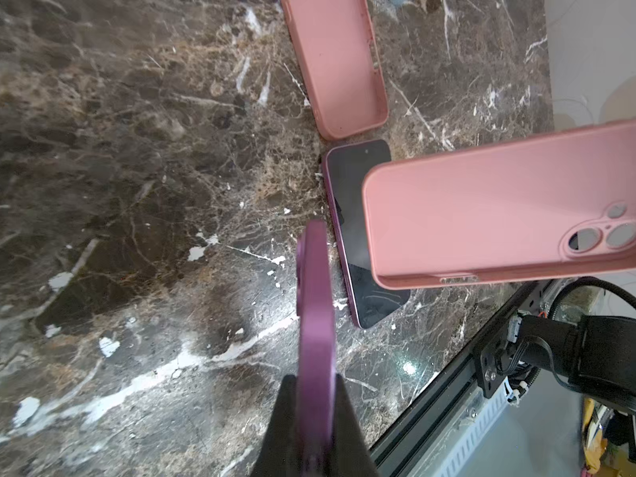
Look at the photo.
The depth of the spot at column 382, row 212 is 154 millimeters.
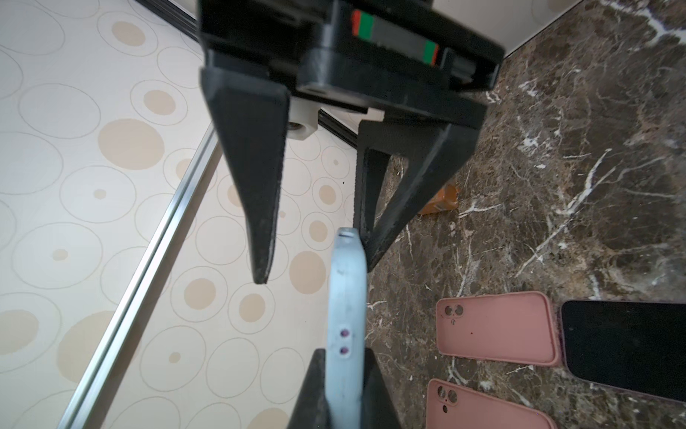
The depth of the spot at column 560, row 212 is 311 millimeters.
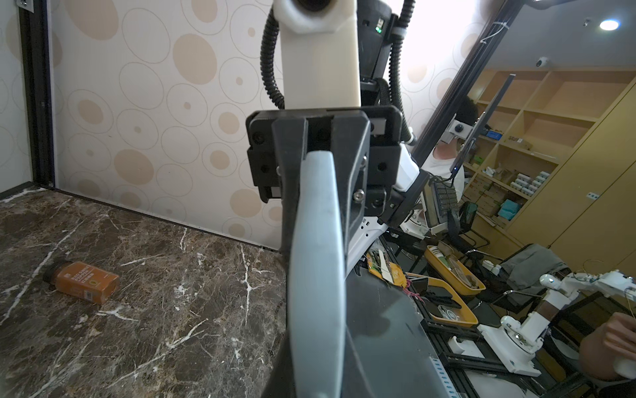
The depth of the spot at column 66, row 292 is 419 millimeters.
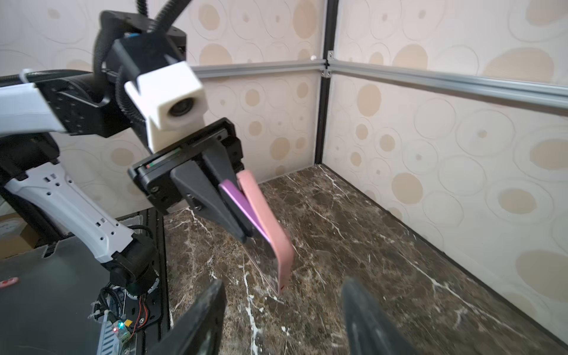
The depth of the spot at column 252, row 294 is 489 millimeters.
